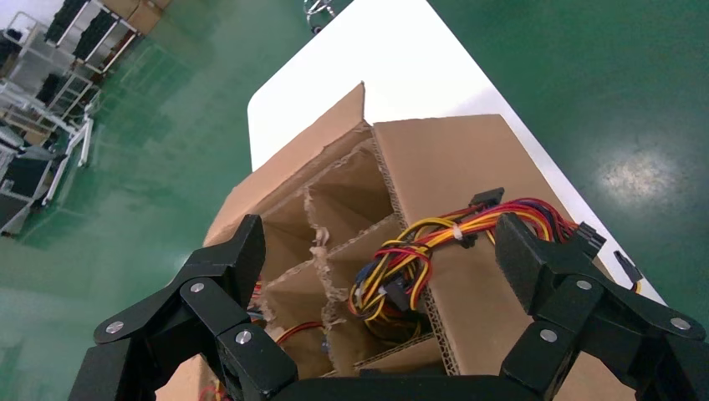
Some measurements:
Prompt: Tell me if the point at (459, 241) is farther away than the point at (313, 141).
Response: no

Prompt: Range to the point at (264, 279)? (Unit: cm)
Response: 36.5 cm

Prompt: Camera-to-point at (4, 196) range? (Unit: cm)
Response: 482.6 cm

Prompt: Given 10 cm, is the point at (358, 276) nearer the camera than that?
Response: no

Prompt: Tell me which of the point at (262, 200) and the point at (452, 355) sits nearer to the lens.
Response: the point at (452, 355)

